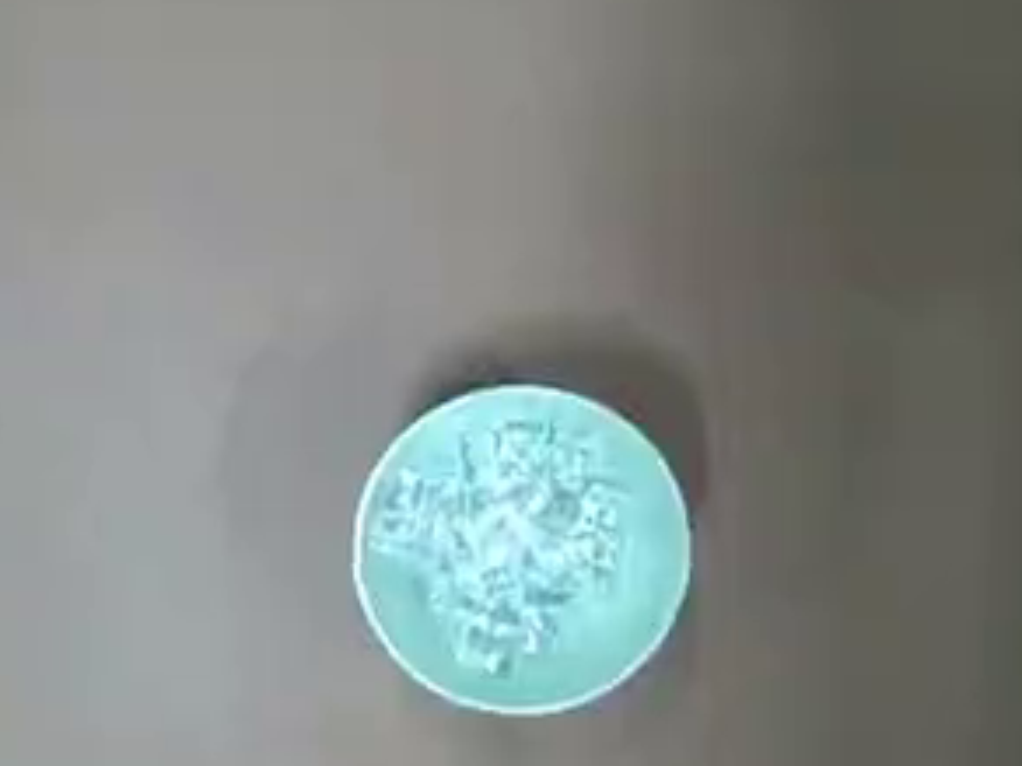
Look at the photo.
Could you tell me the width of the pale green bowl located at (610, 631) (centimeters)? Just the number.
13.7
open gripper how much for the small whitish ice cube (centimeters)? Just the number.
9.0
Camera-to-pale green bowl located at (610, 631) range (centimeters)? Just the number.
56.9
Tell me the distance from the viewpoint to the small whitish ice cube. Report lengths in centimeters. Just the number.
57.3
